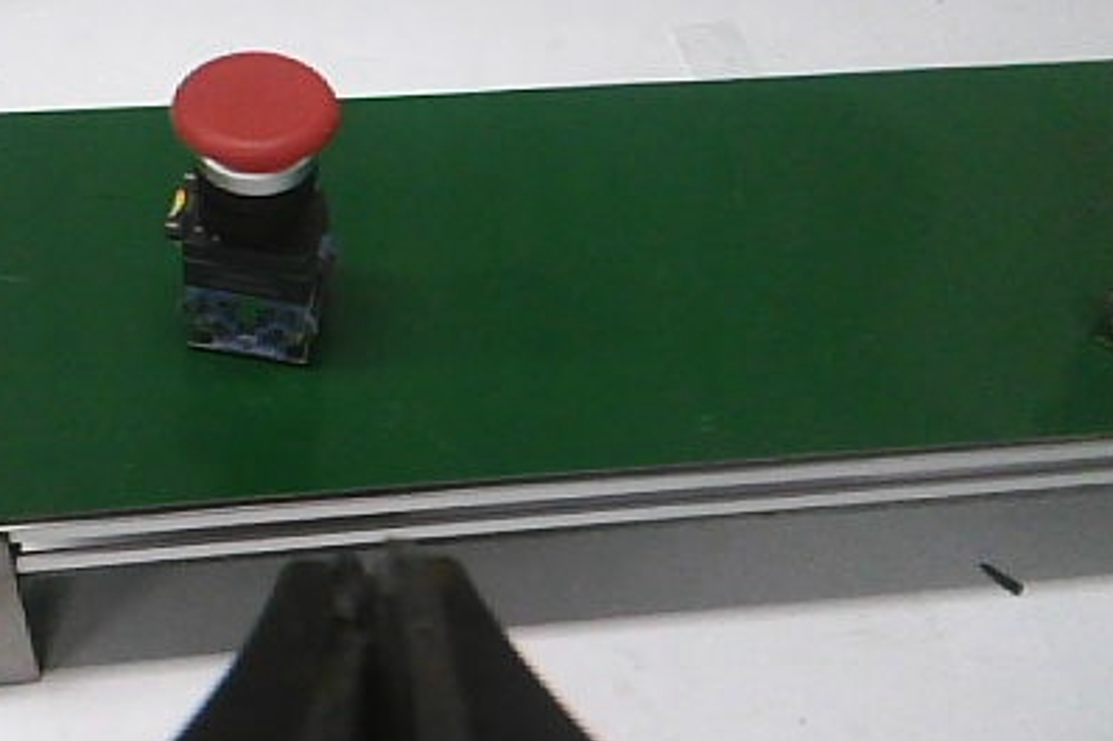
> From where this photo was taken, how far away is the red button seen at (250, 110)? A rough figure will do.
31 centimetres
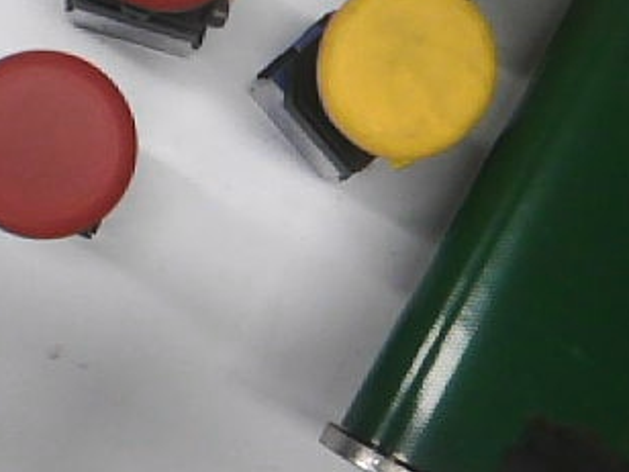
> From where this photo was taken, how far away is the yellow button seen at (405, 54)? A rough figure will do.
21 centimetres
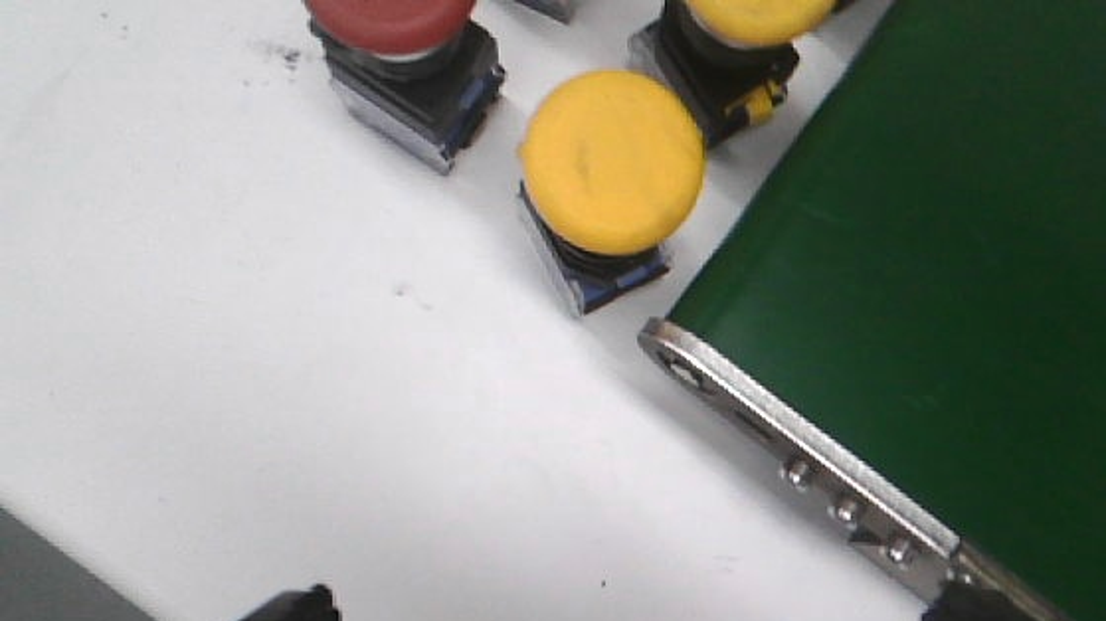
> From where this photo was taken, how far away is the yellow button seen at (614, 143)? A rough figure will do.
20 centimetres
